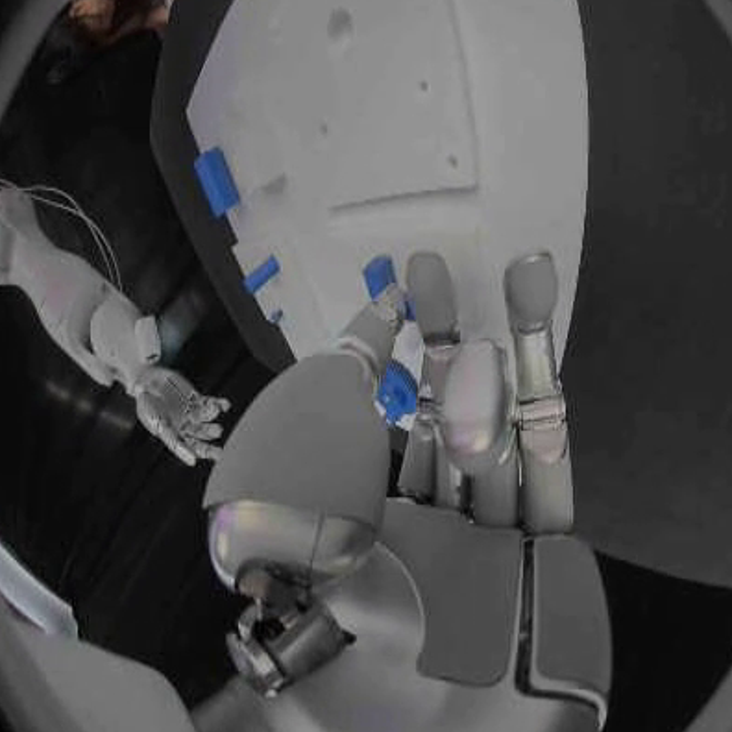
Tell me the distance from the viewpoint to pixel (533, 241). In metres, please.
0.100 m

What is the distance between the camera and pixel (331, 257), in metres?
0.204 m

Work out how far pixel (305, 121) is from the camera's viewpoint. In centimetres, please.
12.9 cm

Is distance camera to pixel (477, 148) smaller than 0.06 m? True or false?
false

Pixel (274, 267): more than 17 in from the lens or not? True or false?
false

